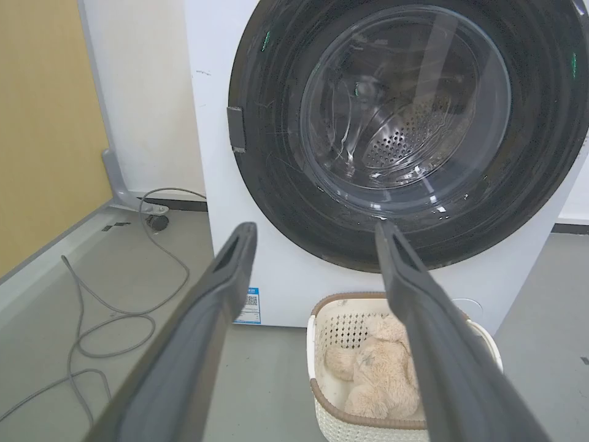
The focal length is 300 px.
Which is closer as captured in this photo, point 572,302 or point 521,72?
point 521,72

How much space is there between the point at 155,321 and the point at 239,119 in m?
0.55

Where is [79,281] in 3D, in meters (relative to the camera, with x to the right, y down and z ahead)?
(-0.581, 0.164, 0.854)

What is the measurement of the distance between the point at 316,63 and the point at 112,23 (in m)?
0.80

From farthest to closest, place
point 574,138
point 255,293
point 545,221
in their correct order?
point 255,293, point 545,221, point 574,138

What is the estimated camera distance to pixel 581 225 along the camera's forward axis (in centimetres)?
100.0

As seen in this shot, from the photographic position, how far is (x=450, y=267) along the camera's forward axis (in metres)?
0.55

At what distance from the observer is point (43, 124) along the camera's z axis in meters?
0.81

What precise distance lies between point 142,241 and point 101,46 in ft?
1.97

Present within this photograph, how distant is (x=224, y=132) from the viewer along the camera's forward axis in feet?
1.50

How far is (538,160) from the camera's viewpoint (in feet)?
1.29

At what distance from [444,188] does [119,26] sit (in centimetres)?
98.5

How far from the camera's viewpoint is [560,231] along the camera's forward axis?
102.3 cm

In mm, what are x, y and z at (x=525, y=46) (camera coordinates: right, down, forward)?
(295, -224, 342)

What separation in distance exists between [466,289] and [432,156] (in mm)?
280

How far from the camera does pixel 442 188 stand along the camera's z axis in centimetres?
49.6

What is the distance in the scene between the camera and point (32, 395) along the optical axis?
0.59 m

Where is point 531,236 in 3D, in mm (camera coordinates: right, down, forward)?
(423, 29, 494)

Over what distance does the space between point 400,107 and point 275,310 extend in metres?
0.47

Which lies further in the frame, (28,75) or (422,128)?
(28,75)

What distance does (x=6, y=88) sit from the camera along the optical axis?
2.293ft

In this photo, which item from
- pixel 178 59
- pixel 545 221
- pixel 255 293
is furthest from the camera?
pixel 178 59

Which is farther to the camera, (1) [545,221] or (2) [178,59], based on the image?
(2) [178,59]
